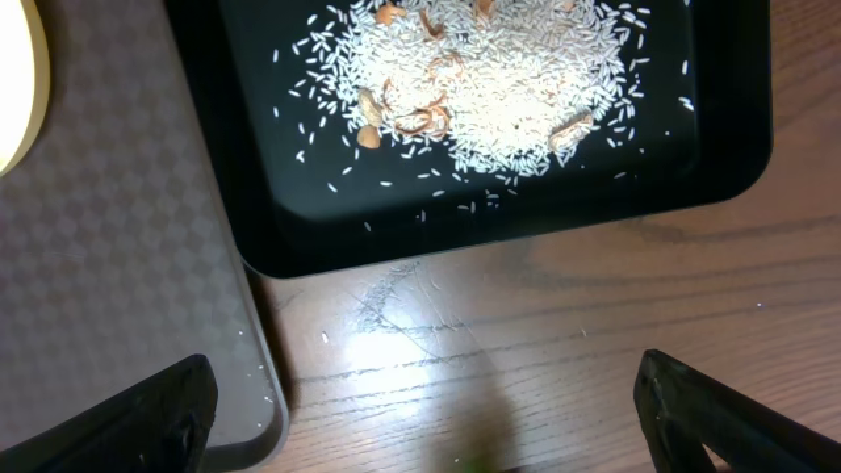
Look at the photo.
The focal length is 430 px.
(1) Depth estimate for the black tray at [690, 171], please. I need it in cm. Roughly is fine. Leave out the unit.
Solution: 24
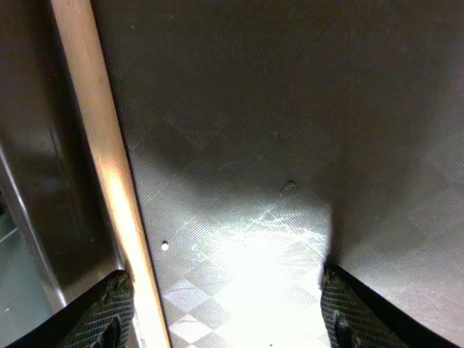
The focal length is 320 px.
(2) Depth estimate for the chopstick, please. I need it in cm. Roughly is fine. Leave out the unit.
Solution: 8
